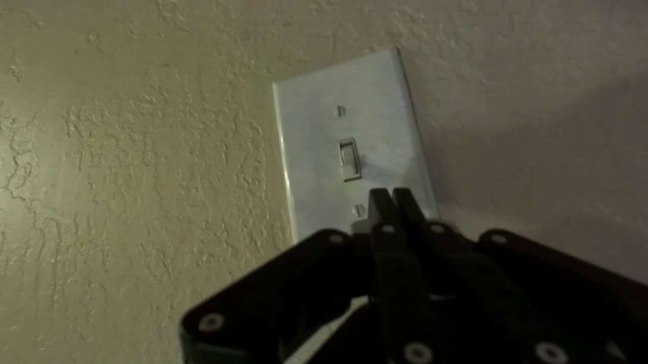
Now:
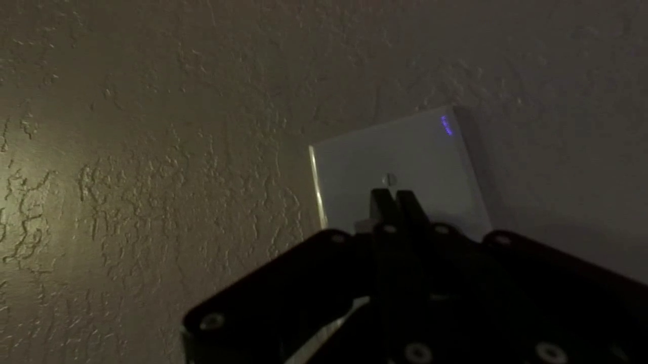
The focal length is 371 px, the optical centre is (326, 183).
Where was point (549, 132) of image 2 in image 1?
[475, 69]
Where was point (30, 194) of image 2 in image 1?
[20, 132]
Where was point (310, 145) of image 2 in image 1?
[273, 83]
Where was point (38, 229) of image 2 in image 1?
[28, 163]
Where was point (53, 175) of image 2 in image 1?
[41, 114]
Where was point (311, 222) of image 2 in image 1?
[273, 149]
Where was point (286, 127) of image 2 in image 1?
[253, 67]
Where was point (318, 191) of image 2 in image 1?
[279, 122]
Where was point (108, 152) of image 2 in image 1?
[92, 93]
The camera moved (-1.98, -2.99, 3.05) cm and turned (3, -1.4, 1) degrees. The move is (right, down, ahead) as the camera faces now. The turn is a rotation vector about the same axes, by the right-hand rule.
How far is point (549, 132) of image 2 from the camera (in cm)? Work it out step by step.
Match in image 1: (475, 69)
Lens distortion: small
With the camera's turn undone = (475, 69) rotated by (-3, 1.4, -1) degrees = (481, 86)
Shift in x = 481 - 549 = -68 px
Pixels from centre = 481 - 326 = 155 px
Depth = (focal length · move right - pixels from centre · move ahead) / shift = (371 · (-1.98) - 155 · 3.05) / (-68) = (-734.58 - 472.75) / (-68) = -1207.33 / (-68) = 17.8 cm
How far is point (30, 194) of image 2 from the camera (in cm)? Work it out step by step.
Match in image 1: (20, 132)
Lens distortion: small
With the camera's turn undone = (20, 132) rotated by (-3, 1.4, -1) degrees = (36, 158)
Shift in y = 158 - 194 = -36 px
Pixels from centre = 158 - 183 = -25 px
Depth = (focal length · move down - pixels from centre · move ahead) / shift = (371 · (-2.99) - (-25) · 3.05) / (-36) = (-1109.29 - (-76.25)) / (-36) = -1033.04 / (-36) = 28.7 cm
